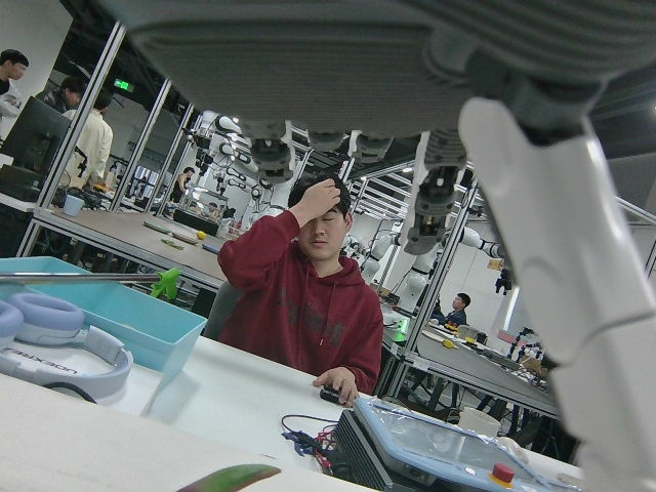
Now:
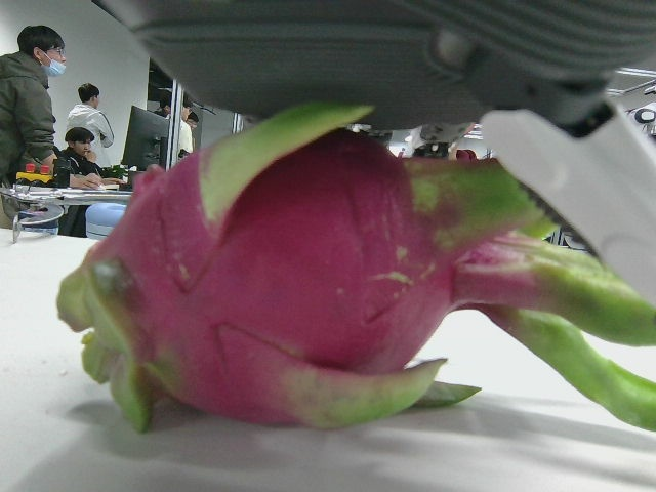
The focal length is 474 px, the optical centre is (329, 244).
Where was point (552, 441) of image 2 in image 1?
out of view
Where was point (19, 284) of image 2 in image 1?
out of view
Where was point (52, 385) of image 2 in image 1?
out of view
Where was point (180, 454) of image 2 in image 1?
out of view
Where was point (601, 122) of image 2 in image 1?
on the gripper
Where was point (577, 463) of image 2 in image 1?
out of view
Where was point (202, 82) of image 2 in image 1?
on the gripper
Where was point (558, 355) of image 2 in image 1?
out of view
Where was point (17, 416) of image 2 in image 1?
out of view
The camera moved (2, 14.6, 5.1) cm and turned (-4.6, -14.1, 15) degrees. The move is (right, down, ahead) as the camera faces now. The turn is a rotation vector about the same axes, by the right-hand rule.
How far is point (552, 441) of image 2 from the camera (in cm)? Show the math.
Same point in image 1: out of view, so can't triangulate
Estimated depth ≈ 16.9 cm
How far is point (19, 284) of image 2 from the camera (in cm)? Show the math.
Same point in image 1: out of view, so can't triangulate
Estimated depth ≈ 29.1 cm
